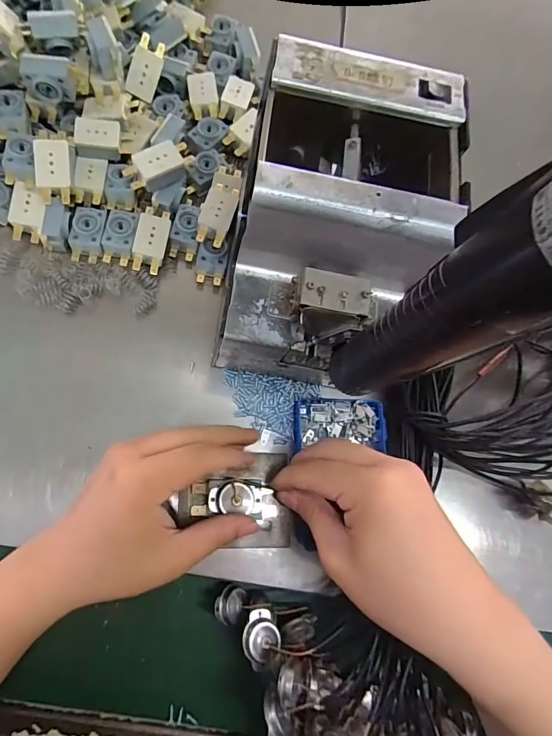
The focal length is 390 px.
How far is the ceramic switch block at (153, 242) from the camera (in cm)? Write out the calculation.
Opposite edges: (165, 212), (151, 275)
True size ~ 5.5 cm
Size in the image = sqrt((165 - 151)**2 + (275 - 212)**2) = 65 px
Distance = focal length * true size / size in the image = 390 * 5.5 / 65 = 33.0 cm
